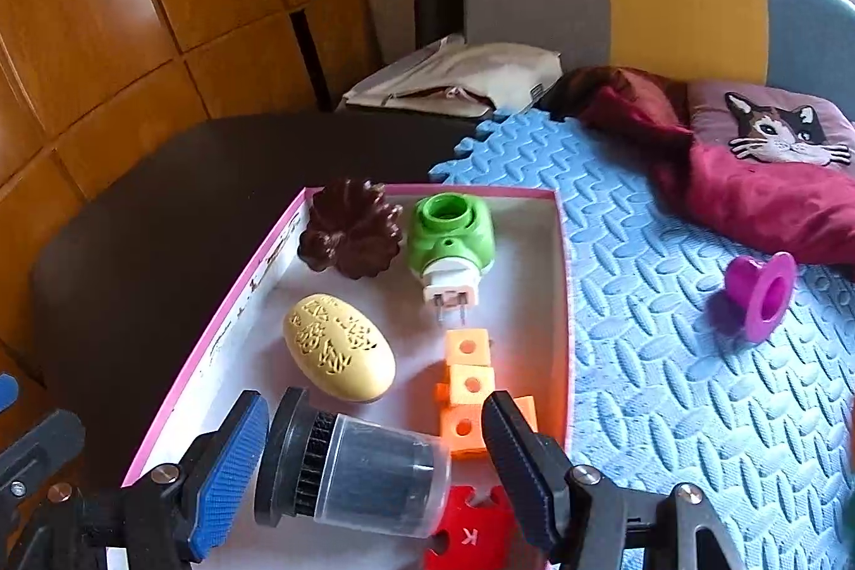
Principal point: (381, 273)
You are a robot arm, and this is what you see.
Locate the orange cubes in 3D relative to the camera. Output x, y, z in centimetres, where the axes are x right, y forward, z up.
(4.1, 16.2, -4.2)

